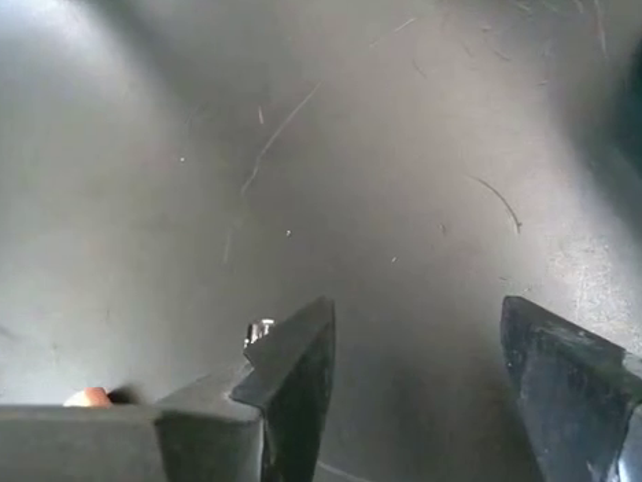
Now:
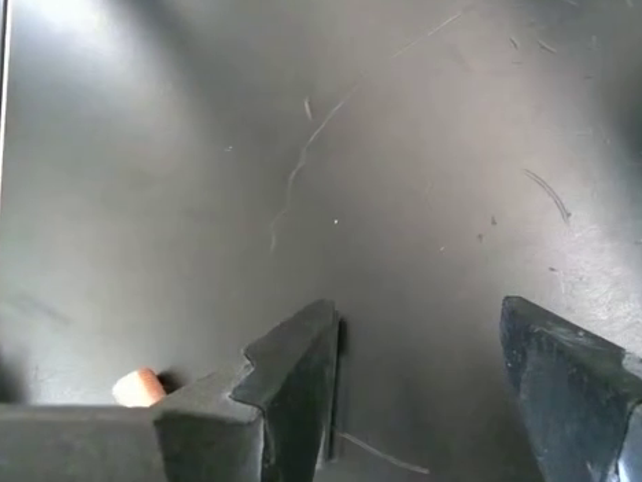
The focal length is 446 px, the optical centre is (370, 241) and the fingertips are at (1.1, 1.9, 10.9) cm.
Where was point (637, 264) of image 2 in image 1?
[585, 272]
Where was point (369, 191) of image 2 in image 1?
[325, 198]
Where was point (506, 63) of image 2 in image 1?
[461, 69]
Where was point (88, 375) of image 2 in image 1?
[41, 393]
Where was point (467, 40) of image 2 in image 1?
[424, 47]
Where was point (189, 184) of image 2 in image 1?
[147, 193]
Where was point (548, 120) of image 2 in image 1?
[500, 126]
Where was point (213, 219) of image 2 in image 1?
[171, 229]
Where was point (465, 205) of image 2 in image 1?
[418, 213]
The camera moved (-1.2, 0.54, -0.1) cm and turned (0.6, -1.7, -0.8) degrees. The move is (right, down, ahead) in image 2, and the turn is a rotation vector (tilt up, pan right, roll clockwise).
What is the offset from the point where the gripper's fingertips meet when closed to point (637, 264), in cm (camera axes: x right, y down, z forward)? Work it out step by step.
In image 1: (585, 272)
Lens distortion: small
With the camera's turn undone = (585, 272) rotated by (-0.6, 1.7, 0.8) degrees = (601, 280)
Parallax in x = 601 - 637 = -36 px
Pixels from centre = 601 - 370 = 231 px
Depth = (focal length · move right - pixels from centre · move ahead) / parallax = (446 · (-1.2) - 231 · (-0.1)) / (-36) = (-535.2 - (-23.1)) / (-36) = -512.1 / (-36) = 14.2 cm
Right of the camera = (x - centre x) · depth / focal length = (637 - 370) · 14.2 / 446 = 8.5 cm
Down from the camera = (y - centre y) · depth / focal length = (264 - 241) · 14.2 / 446 = 0.7 cm
Offset = (right, down, depth) - fingertips = (8.5, 0.7, 14.2) - (1.1, 1.9, 10.9) = (7.4, -1.2, 3.3) cm
Between the fingers? no
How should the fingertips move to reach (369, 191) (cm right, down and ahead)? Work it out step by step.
In image 1: (325, 198)
Lens distortion: small
With the camera's turn undone = (325, 198) rotated by (-0.6, 1.7, 0.8) degrees = (339, 202)
Parallax in x = 339 - 369 = -30 px
Pixels from centre = 339 - 370 = -31 px
Depth = (focal length · move right - pixels from centre · move ahead) / parallax = (446 · (-1.2) - (-31) · (-0.1)) / (-30) = (-535.2 - 3.1) / (-30) = -538.3 / (-30) = 17.9 cm
Right of the camera = (x - centre x) · depth / focal length = (369 - 370) · 17.9 / 446 = 0.0 cm
Down from the camera = (y - centre y) · depth / focal length = (191 - 241) · 17.9 / 446 = -2.0 cm
Offset = (right, down, depth) - fingertips = (0.0, -2.0, 17.9) - (1.1, 1.9, 10.9) = (-1.1, -3.9, 7.0) cm
Between the fingers? no
